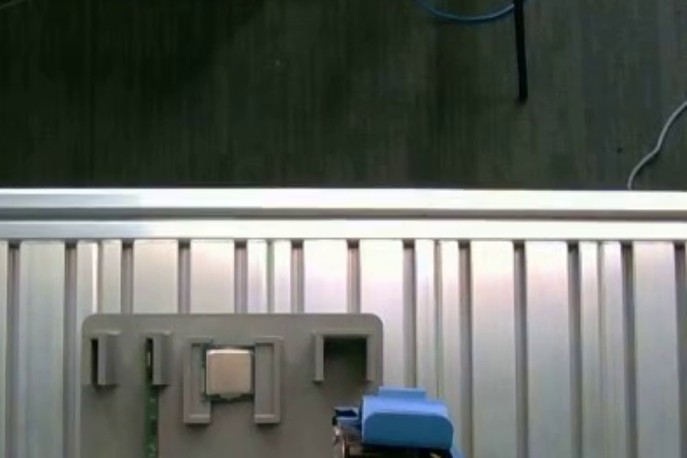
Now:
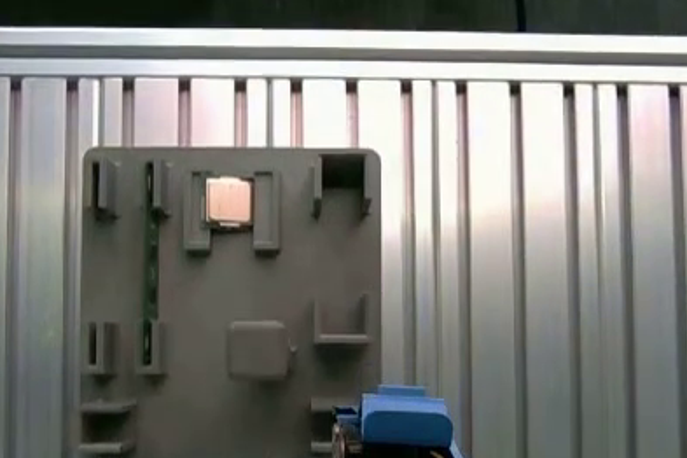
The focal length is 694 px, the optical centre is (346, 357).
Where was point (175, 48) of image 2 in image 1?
[174, 209]
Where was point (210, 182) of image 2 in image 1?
[210, 354]
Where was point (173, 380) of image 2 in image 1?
out of view
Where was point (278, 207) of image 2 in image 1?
[279, 377]
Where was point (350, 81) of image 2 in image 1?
[351, 241]
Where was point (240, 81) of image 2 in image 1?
[240, 242]
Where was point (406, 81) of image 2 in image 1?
[408, 240]
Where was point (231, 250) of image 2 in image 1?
[232, 421]
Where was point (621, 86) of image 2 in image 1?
[626, 243]
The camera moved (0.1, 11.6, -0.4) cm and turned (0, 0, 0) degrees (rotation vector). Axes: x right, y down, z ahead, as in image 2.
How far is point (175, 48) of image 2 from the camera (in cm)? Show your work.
Same point in image 1: (174, 209)
Lens distortion: small
With the camera's turn undone = (174, 209) rotated by (0, 0, 0) degrees = (174, 209)
Parallax in y = 209 - 48 = 161 px
Pixels from centre = 209 - 357 = -148 px
Depth = (focal length · move down - pixels from centre · move ahead) / parallax = (694 · 11.6 - (-148) · (-0.4)) / 161 = (8050.4 - 59.2) / 161 = 7991.2 / 161 = 49.6 cm
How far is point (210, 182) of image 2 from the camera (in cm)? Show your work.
Same point in image 1: (210, 354)
Lens distortion: small
With the camera's turn undone = (210, 354) rotated by (0, 0, 0) degrees = (210, 354)
Parallax in y = 354 - 182 = 172 px
Pixels from centre = 354 - 357 = -3 px
Depth = (focal length · move down - pixels from centre · move ahead) / parallax = (694 · 11.6 - (-3) · (-0.4)) / 172 = (8050.4 - 1.2) / 172 = 8049.2 / 172 = 46.8 cm
